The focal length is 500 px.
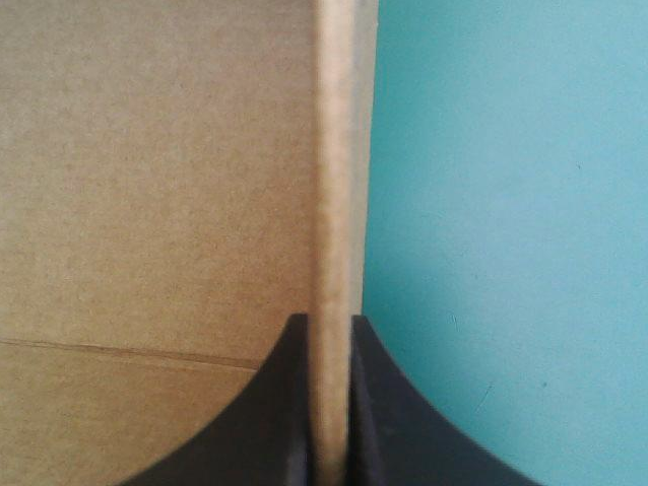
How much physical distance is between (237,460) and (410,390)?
0.107 feet

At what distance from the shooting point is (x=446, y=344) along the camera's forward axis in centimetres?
39.2

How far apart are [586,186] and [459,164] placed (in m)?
0.098

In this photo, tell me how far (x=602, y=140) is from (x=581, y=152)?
0.019 m

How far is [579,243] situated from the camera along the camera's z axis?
1.269 ft

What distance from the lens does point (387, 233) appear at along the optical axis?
1.401 ft

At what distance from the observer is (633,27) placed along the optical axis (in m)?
0.421

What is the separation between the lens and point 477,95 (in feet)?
1.447

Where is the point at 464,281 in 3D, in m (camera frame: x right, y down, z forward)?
(0.111, 0.030, 0.401)

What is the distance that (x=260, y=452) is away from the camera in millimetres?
68

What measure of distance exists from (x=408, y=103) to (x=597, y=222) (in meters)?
0.186

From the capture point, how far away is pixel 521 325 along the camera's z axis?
1.251 ft

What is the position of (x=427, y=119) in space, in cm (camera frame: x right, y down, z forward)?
(9.3, -11.1, 44.7)

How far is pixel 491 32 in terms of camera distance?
0.455 metres

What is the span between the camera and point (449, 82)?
45.2 centimetres

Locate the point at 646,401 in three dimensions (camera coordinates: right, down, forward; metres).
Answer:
(0.218, 0.107, 0.348)

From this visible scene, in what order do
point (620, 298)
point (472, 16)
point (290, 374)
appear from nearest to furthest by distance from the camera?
point (290, 374) → point (620, 298) → point (472, 16)

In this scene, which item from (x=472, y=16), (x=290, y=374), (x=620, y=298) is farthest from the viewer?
(x=472, y=16)

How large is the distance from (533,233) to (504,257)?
0.097ft

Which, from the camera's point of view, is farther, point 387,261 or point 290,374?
point 387,261

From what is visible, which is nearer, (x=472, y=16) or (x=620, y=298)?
(x=620, y=298)

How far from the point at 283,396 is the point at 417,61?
0.439 metres
